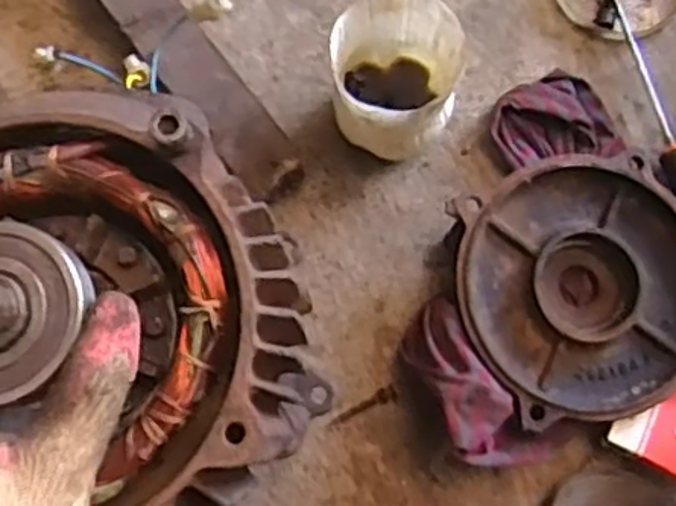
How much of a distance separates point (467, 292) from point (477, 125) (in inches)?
6.01

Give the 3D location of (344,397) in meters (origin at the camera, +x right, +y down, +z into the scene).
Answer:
(0.005, 0.107, 0.657)

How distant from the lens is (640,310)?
63.2 cm

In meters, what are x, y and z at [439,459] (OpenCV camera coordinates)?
(0.075, 0.151, 0.647)

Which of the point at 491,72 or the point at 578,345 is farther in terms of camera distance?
the point at 491,72

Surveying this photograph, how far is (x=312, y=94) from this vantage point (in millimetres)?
702

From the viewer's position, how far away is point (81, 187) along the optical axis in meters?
0.39

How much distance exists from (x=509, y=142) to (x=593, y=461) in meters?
0.25

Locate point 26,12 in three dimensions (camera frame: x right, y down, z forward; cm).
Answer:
(-26.8, -20.6, 72.9)

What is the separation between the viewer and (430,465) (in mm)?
648

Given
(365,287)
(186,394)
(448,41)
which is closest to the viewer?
(186,394)

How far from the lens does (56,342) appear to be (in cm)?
32.8

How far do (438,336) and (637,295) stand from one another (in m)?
0.15

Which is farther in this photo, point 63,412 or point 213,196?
point 213,196

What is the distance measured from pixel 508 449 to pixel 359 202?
0.22 meters

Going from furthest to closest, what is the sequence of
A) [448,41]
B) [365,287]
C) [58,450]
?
[365,287], [448,41], [58,450]

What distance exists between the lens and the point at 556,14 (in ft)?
2.35

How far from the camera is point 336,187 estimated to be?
0.69m

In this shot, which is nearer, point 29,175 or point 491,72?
point 29,175

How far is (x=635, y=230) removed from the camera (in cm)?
63.5

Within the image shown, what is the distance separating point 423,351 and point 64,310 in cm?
34.0

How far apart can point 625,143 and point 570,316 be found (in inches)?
6.47

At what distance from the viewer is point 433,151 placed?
0.70 metres
